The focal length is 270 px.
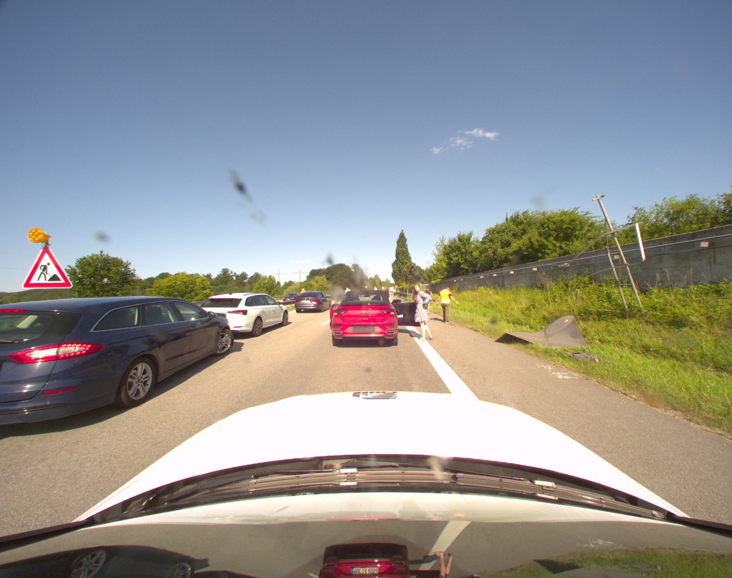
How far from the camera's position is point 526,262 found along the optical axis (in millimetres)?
17771

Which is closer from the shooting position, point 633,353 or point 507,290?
point 633,353

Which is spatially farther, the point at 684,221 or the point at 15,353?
the point at 684,221

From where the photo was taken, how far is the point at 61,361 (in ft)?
9.45

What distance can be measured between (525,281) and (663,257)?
25.4 feet

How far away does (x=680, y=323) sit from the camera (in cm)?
646

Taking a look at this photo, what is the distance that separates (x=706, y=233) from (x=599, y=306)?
2991mm

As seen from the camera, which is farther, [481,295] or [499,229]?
[499,229]

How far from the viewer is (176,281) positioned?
134ft

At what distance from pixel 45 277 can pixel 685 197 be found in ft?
58.8

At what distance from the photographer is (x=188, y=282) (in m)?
40.6

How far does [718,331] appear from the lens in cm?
567

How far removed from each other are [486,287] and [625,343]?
14.0 meters

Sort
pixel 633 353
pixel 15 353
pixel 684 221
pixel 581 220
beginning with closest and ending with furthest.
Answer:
1. pixel 15 353
2. pixel 633 353
3. pixel 684 221
4. pixel 581 220

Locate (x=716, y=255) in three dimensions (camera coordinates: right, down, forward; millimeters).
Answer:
(8799, -792, 6979)

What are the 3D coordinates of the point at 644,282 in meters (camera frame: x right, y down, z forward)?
(8.86, -0.16, 8.87)

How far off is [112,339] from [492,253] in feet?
70.2

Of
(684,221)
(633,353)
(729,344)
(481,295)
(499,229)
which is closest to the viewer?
(729,344)

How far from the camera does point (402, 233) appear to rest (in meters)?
65.0

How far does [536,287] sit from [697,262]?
7.55m

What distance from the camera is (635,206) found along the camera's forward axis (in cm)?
1222

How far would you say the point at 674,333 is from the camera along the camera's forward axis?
630 cm

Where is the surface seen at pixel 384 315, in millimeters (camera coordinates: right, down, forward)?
(332, 717, 6950)
